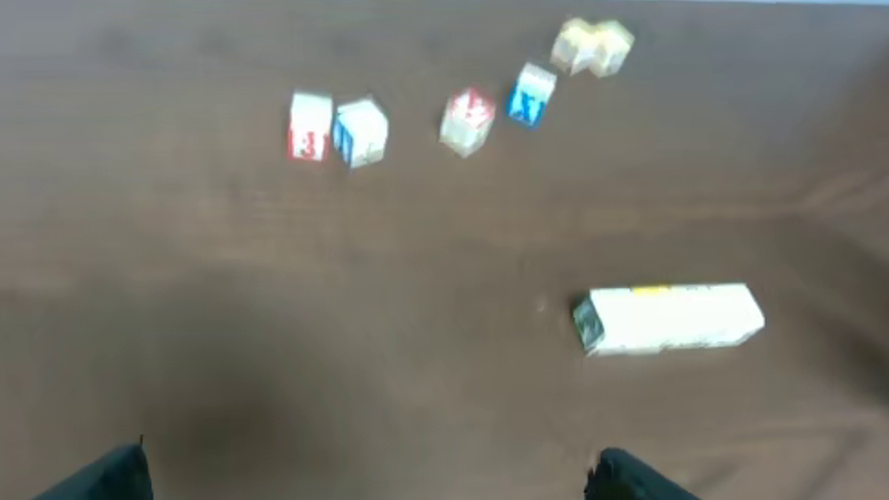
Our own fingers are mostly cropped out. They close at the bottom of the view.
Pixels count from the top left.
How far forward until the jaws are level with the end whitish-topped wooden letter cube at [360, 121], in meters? Around 0.371 m
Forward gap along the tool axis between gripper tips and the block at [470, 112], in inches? Around 15.8 in
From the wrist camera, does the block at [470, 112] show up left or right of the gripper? Right
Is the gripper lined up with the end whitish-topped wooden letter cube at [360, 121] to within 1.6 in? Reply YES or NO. YES
